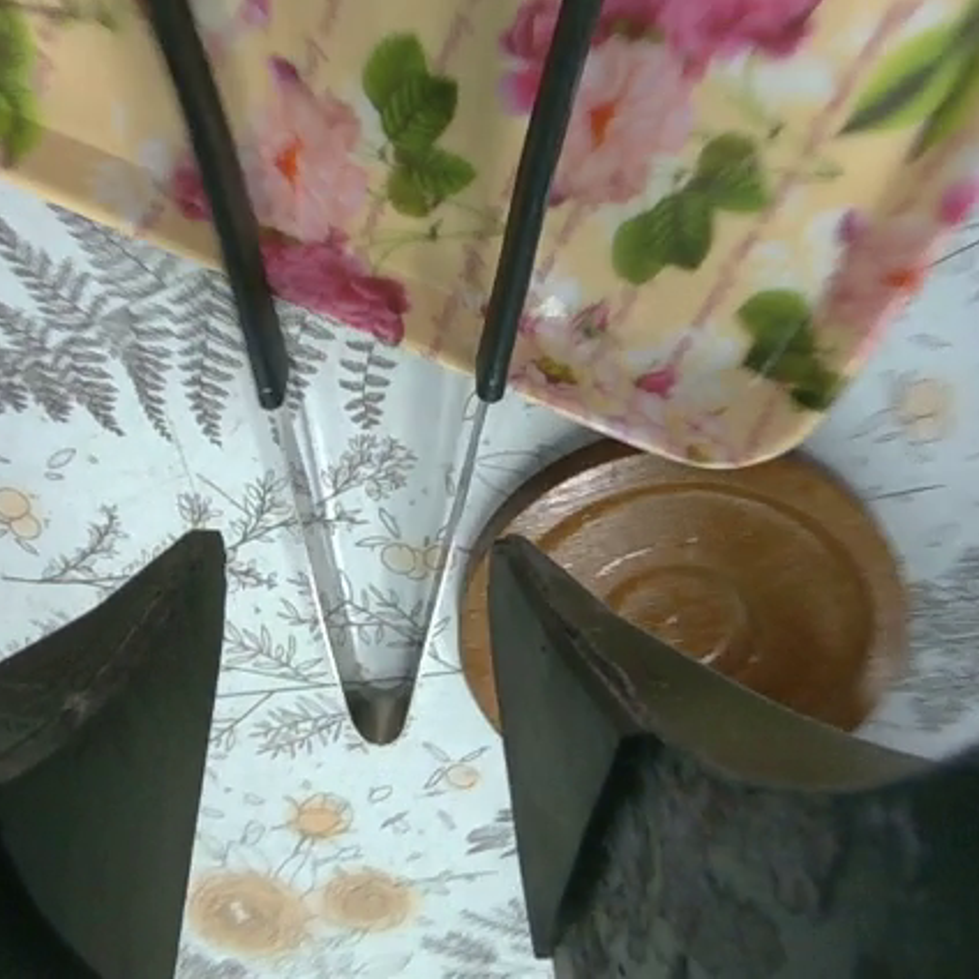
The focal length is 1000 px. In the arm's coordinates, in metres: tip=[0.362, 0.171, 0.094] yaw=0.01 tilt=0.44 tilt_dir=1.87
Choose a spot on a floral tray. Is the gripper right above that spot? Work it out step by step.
Floral tray: at (850, 10)
Spot straight below the gripper: (406, 364)
Gap right in the picture ≈ 0.084 m
Gap up in the picture ≈ 0.070 m
Picture right, in the arm's axes = (cos(yaw), sin(yaw)) = (cos(0.01), sin(0.01)) = (1.000, 0.010)
Picture up, in the arm's axes = (-sin(yaw), cos(yaw)) = (-0.010, 1.000)
Move = gap right * picture right + gap up * picture up = 0.084 * (1.000, 0.010) + 0.070 * (-0.010, 1.000) = (0.083, 0.071) m
Goal = tip + move = (0.362, 0.171) + (0.083, 0.071) = (0.445, 0.242) m
Distance to move = sqrt(0.083^2 + 0.071^2) = 0.109 m
Lined up (within 0.02 m)? 0.109 >= 0.02, so no
